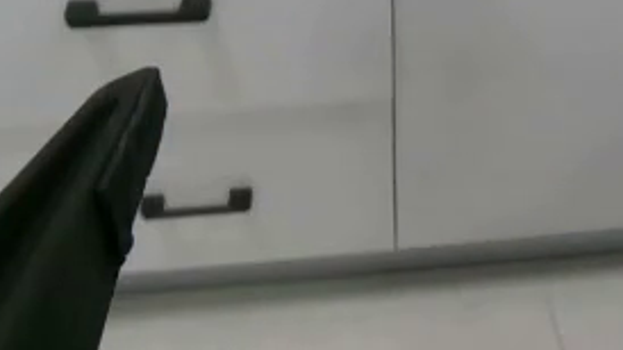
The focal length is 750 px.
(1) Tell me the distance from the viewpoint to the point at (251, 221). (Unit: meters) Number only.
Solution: 0.731
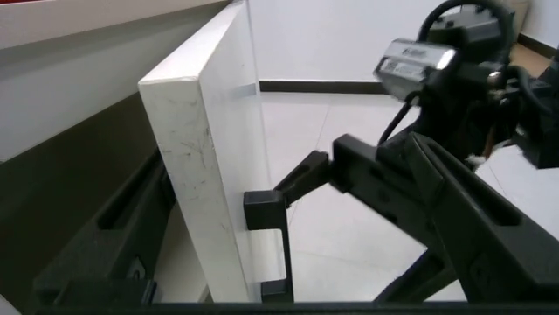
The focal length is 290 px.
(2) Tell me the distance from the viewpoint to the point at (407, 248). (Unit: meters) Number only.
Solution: 0.906
